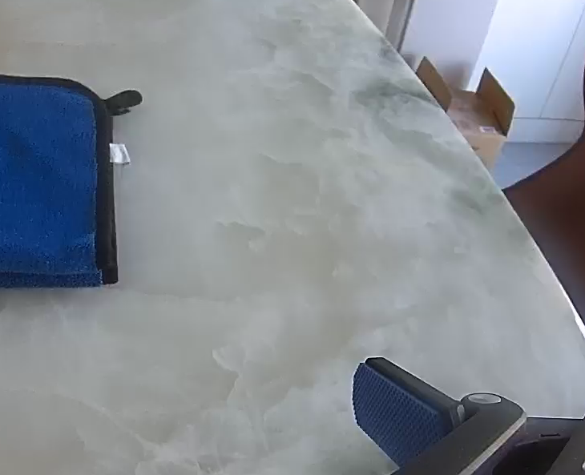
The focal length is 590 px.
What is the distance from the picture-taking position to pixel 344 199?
38.8 centimetres

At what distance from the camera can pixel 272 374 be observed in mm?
284

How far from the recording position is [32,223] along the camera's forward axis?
314mm

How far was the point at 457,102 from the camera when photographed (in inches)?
55.80

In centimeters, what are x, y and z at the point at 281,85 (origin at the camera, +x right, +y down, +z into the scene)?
(-0.6, -12.1, 47.4)

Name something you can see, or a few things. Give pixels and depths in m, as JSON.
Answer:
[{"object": "cardboard box", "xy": [473, 111], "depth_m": 1.406}]

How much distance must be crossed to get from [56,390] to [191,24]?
1.258 feet

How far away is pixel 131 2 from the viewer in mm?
544

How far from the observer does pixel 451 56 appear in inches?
55.67

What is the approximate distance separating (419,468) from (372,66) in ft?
1.618

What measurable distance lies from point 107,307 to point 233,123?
18.3cm

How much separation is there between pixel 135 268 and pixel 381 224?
0.510ft

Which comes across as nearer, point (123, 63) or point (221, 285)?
point (221, 285)

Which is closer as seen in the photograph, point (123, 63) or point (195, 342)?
point (195, 342)

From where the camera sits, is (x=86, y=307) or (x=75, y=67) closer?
(x=86, y=307)

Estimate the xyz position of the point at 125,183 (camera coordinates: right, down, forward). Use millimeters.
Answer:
(-102, -33, 358)

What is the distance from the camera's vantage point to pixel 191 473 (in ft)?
0.787

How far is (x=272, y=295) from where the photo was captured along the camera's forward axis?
1.049 ft
